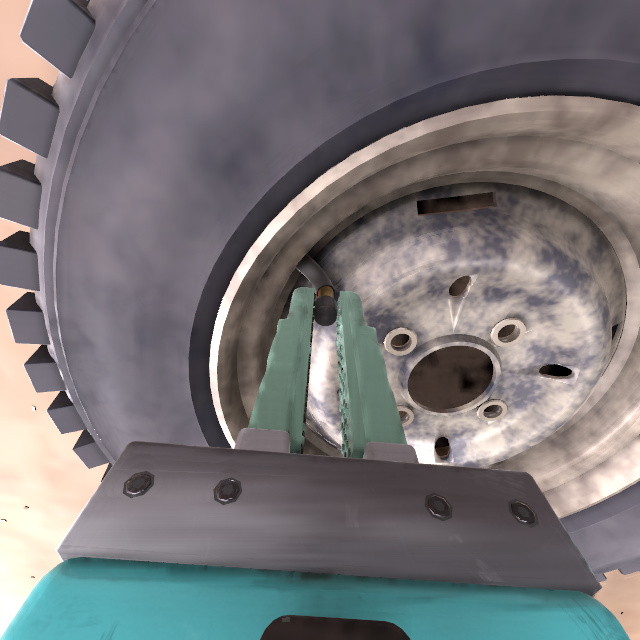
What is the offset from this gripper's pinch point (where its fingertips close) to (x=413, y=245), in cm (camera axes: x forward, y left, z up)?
(1.1, -5.1, 3.4)

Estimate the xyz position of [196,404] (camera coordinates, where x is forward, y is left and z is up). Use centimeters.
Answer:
(19.9, 8.0, -5.4)

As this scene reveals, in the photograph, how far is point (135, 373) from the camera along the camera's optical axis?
0.17 metres

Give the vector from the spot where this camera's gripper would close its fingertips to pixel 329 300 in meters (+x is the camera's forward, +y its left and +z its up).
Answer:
(-0.008, -0.002, 0.001)

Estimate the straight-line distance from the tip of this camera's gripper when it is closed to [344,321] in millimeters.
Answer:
36

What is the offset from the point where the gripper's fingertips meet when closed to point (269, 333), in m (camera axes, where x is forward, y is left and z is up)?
(0.060, 0.040, -0.019)

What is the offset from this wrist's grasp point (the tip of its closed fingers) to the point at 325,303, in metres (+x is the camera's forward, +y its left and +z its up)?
(-0.012, 0.000, -0.001)

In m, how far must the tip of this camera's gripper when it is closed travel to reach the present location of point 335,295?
0.03

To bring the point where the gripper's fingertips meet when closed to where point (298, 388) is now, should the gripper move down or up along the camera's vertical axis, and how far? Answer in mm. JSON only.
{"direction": "down", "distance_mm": 30}

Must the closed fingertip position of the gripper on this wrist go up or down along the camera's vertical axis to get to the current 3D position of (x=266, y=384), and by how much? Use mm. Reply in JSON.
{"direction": "down", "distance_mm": 28}

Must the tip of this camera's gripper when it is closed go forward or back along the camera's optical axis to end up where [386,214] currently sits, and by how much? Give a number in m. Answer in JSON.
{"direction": "forward", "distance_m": 0.021}

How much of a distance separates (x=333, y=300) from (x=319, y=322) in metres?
0.01

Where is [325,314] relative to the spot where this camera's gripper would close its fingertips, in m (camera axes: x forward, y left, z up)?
(-0.012, 0.000, -0.006)

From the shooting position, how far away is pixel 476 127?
0.13m

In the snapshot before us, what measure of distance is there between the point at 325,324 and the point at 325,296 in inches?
0.61

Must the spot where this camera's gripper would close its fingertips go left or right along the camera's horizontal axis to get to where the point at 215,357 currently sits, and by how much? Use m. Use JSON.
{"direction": "left", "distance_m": 0.066}

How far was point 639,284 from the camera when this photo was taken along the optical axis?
204 mm

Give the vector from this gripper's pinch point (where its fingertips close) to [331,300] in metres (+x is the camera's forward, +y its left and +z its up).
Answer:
(-0.007, -0.003, 0.001)

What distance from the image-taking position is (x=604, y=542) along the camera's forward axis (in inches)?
9.91
